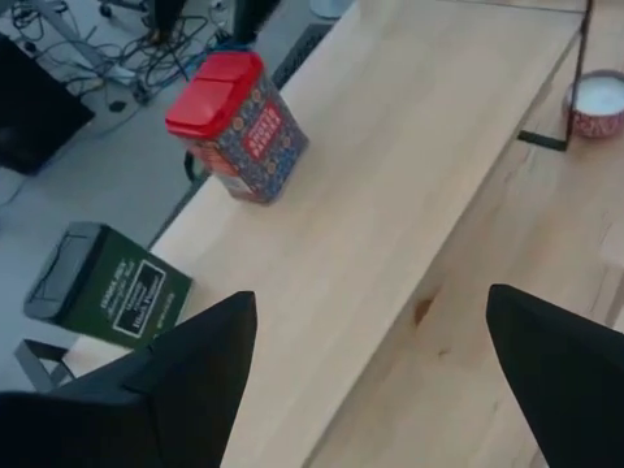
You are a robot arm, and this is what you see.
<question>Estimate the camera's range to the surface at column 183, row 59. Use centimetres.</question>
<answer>About 218.2 centimetres</answer>
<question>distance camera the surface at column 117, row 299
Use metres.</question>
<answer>About 0.243 metres</answer>
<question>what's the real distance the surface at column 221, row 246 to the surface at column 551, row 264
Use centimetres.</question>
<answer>About 27.5 centimetres</answer>
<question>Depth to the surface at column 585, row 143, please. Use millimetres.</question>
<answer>About 389 millimetres</answer>
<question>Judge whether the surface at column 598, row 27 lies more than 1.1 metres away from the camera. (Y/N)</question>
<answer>N</answer>
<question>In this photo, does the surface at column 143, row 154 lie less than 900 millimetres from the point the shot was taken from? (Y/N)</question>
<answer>N</answer>
